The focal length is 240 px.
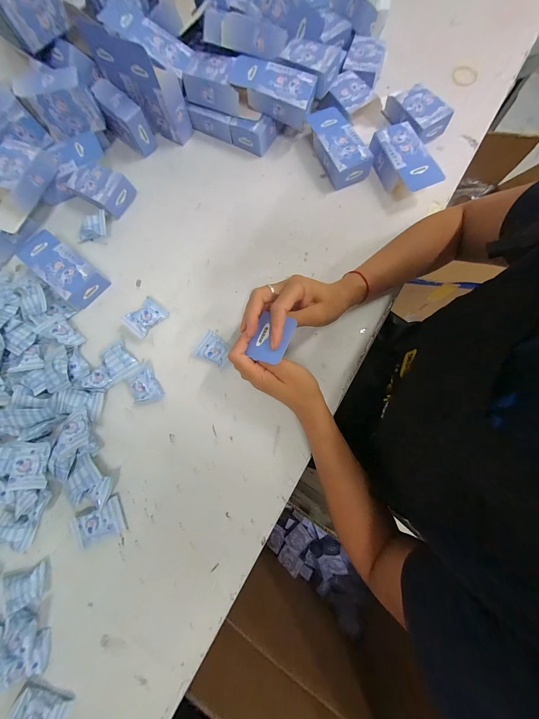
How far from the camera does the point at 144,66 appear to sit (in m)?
0.36

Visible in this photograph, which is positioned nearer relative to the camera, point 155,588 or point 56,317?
point 155,588

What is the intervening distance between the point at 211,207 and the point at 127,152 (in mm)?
204

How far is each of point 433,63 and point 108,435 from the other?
42.46 inches

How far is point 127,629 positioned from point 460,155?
0.88 m

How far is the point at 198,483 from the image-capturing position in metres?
0.34

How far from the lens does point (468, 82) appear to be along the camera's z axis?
476mm

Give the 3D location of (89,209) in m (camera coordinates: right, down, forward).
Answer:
(-0.332, -0.277, 0.450)

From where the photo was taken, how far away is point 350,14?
44.8 centimetres

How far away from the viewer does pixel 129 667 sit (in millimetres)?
297

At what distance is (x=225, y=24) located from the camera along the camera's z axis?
389 millimetres

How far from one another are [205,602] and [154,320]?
0.39 metres

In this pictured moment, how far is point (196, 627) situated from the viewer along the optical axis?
0.30m

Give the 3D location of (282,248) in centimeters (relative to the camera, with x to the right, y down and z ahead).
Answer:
(2.1, -18.5, 40.8)

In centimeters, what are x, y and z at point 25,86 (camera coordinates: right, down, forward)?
(-36.5, -40.9, 36.6)

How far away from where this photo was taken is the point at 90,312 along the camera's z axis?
394 millimetres

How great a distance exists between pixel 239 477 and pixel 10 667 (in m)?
0.33

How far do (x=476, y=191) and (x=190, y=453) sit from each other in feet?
4.01

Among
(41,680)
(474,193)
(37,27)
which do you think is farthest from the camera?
(474,193)

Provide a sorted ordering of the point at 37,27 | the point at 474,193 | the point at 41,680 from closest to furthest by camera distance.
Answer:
1. the point at 41,680
2. the point at 37,27
3. the point at 474,193

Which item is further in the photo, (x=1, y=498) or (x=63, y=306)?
(x=63, y=306)

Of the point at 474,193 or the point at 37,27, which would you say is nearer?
the point at 37,27

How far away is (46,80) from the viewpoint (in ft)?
1.20
